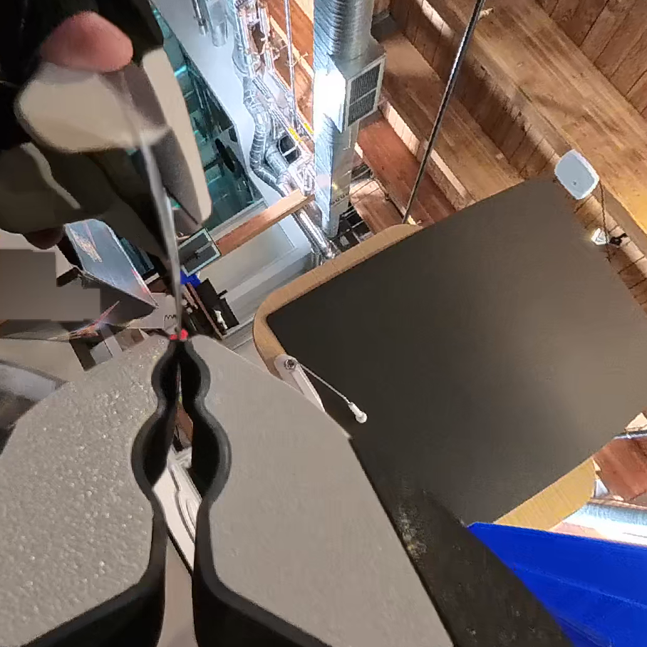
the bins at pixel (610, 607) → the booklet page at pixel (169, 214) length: 21.0 centimetres
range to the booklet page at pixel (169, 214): 20.2 centimetres
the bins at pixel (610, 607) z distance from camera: 22.7 centimetres
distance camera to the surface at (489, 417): 63.1 centimetres
